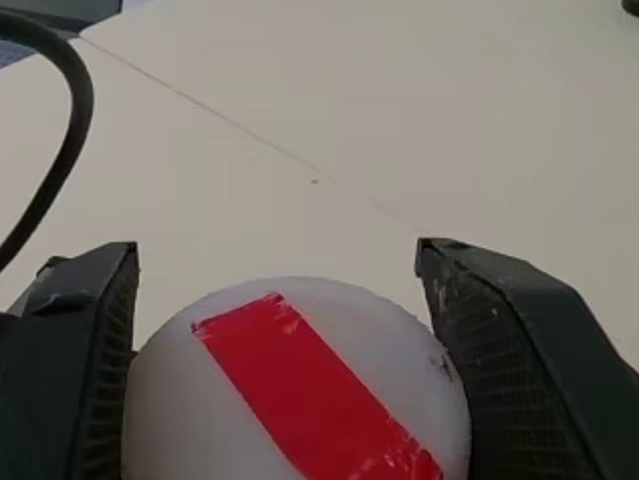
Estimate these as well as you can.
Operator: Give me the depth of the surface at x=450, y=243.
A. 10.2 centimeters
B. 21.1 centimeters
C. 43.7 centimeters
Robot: A
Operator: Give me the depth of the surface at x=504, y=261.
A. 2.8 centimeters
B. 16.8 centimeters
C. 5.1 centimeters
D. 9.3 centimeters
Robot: D
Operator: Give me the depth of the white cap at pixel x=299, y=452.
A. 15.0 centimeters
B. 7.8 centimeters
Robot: B
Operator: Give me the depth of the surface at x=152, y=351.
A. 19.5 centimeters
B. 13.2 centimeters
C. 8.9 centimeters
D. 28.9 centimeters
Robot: C
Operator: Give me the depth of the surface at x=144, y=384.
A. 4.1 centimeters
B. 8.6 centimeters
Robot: B
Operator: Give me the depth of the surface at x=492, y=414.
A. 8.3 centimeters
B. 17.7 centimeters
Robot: A
